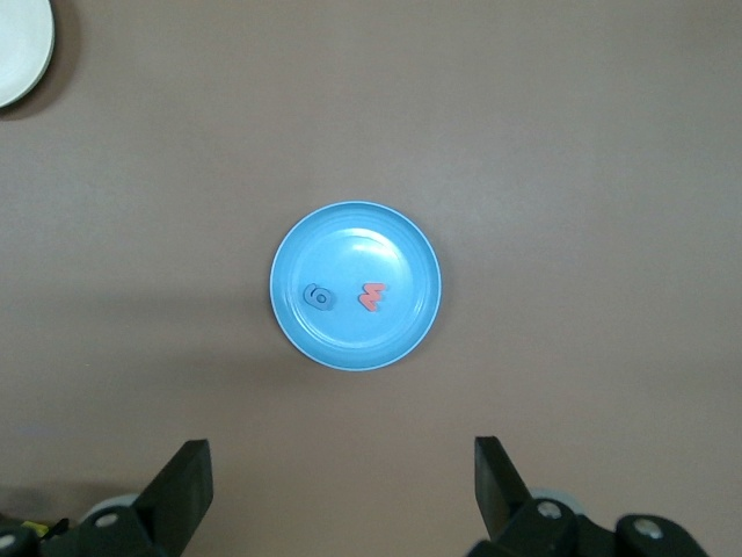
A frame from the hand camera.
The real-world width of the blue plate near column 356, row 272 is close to 19.6 cm.
